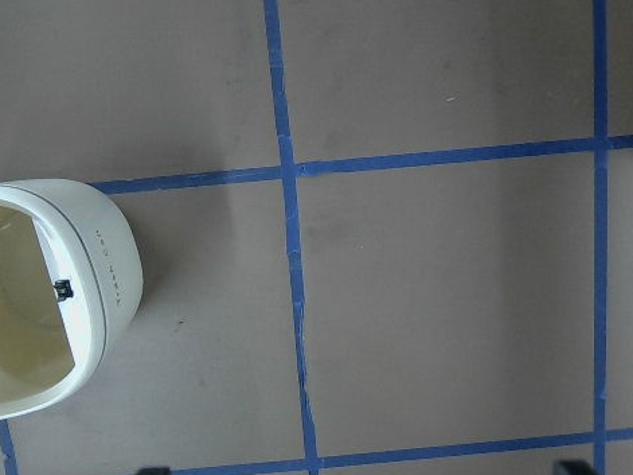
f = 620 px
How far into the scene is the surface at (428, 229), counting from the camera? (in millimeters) 477 millimeters
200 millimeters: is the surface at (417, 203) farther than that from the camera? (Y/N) Y
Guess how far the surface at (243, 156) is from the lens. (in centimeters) 46.4 centimeters
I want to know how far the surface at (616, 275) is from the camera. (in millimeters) 487 millimeters
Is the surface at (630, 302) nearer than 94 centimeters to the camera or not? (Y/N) Y
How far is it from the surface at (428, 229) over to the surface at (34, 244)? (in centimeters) 29.8 centimeters
